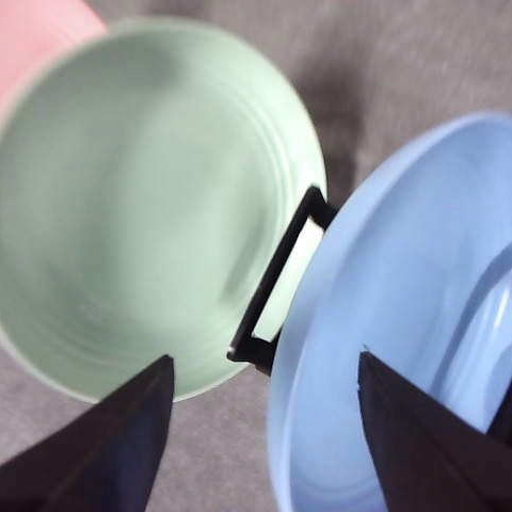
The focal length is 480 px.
<question>fingertips to the blue plate located at x=424, y=276 under 33 cm?</question>
<answer>Yes.</answer>
<question>where's the pale green plate located at x=144, y=175 from the tool tip, lateral vertical and depth
(Unit: centimeters)</question>
<answer>6.6 cm to the left; 1.7 cm up; 15.7 cm forward.</answer>
